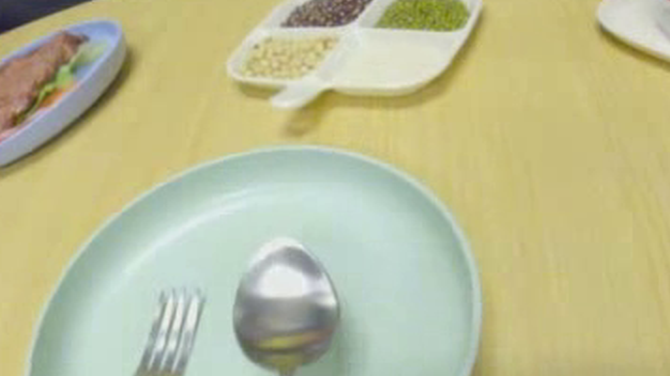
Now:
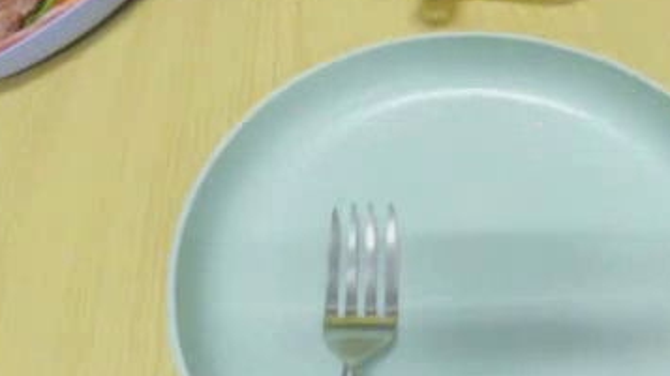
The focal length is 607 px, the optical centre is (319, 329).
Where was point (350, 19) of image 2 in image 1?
[234, 128]
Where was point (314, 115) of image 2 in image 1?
[165, 220]
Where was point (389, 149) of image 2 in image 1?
[214, 246]
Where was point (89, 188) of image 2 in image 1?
[32, 265]
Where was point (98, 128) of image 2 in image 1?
[48, 218]
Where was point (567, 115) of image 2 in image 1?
[355, 215]
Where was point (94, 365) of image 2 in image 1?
out of view
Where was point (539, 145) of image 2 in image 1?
[324, 242]
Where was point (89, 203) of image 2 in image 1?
[29, 276]
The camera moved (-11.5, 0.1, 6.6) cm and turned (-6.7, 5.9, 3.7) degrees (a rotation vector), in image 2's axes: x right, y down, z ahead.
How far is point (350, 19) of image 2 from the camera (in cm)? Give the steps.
Match in image 1: (234, 128)
Lens distortion: too large to triangulate
Depth by eye ≈ 27.3 cm
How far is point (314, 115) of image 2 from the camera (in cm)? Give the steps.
Match in image 1: (165, 220)
Lens distortion: too large to triangulate
Depth by eye ≈ 22.2 cm
